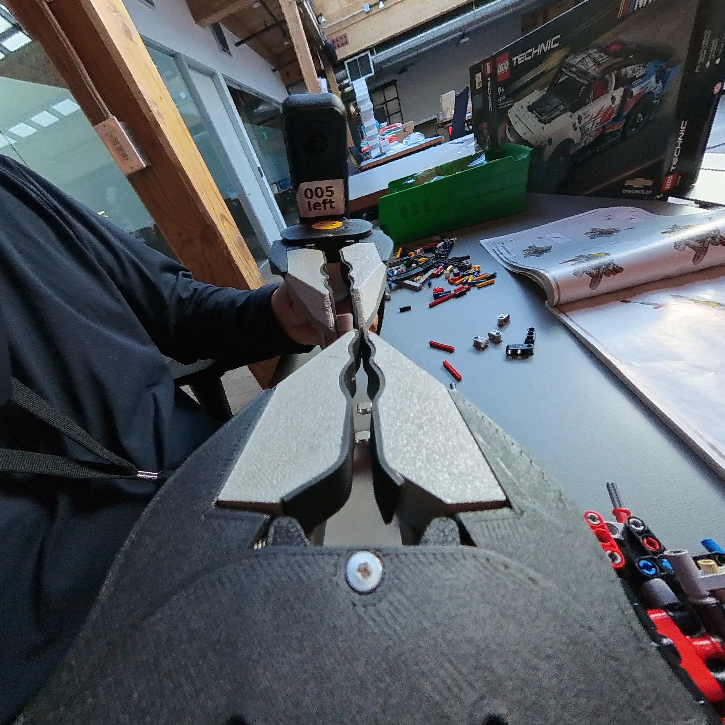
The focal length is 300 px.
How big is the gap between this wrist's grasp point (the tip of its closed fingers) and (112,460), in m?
0.248

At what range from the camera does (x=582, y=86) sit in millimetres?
493

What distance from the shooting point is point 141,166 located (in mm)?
850

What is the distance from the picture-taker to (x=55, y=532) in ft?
0.714

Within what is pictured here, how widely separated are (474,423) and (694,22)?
0.602 meters

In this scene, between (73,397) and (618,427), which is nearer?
(618,427)

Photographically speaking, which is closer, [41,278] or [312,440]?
[312,440]

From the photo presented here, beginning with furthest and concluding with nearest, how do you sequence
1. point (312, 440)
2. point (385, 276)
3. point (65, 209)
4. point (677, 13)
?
point (677, 13)
point (65, 209)
point (385, 276)
point (312, 440)

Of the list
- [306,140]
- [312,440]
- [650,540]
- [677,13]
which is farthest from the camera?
[677,13]

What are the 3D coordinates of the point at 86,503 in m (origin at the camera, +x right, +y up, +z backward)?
(-0.215, -0.110, -0.237)

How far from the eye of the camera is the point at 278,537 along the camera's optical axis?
58 millimetres

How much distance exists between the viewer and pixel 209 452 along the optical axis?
2.95 inches

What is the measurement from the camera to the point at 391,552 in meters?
0.052

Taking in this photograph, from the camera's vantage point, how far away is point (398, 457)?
7.4cm

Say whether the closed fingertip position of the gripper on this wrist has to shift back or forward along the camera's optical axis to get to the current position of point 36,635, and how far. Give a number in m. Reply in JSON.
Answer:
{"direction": "forward", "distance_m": 0.044}

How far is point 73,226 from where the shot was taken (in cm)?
30.4

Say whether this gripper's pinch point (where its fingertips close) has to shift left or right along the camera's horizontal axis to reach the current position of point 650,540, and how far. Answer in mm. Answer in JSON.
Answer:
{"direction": "right", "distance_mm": 126}

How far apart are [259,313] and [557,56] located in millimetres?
659

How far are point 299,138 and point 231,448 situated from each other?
0.225 metres

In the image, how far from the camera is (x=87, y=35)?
28.91 inches

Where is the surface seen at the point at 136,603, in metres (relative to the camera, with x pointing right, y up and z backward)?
(-0.036, -0.039, -0.049)

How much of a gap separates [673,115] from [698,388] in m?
0.441

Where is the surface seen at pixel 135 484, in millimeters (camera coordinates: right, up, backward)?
(-198, -107, -266)

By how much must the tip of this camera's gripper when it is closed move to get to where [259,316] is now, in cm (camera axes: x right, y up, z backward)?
(-12.0, 3.9, -20.2)

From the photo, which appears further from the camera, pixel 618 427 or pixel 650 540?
pixel 618 427

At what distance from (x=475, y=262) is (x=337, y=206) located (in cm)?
30.0

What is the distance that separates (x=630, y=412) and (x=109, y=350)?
0.430 m
